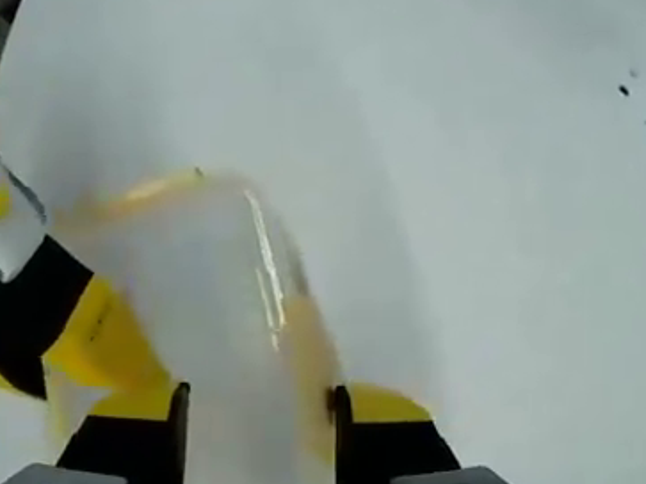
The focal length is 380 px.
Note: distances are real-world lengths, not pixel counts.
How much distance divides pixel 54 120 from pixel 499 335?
0.368 meters

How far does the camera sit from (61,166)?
0.237 metres

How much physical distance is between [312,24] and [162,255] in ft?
0.666

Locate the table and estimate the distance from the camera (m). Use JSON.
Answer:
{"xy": [486, 91], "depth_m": 0.232}

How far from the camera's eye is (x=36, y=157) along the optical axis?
9.51 inches

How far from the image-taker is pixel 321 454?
182 millimetres

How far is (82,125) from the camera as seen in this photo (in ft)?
0.805

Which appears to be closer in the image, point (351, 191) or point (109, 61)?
point (351, 191)

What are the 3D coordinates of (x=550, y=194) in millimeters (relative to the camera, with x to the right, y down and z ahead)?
(149, -27, 211)

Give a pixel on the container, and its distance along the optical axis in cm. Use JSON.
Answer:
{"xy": [193, 305], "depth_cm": 20.6}

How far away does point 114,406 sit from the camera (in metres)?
0.080

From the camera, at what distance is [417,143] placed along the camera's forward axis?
0.224 metres

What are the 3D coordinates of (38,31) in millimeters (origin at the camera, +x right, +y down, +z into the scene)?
(-320, -248, 292)

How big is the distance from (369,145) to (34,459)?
0.322 meters

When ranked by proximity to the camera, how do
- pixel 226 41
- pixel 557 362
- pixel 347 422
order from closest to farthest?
pixel 347 422, pixel 557 362, pixel 226 41

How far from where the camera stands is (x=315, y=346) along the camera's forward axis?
0.647 feet

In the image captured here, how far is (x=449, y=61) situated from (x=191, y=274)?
22.8 centimetres

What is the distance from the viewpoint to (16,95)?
0.873 feet
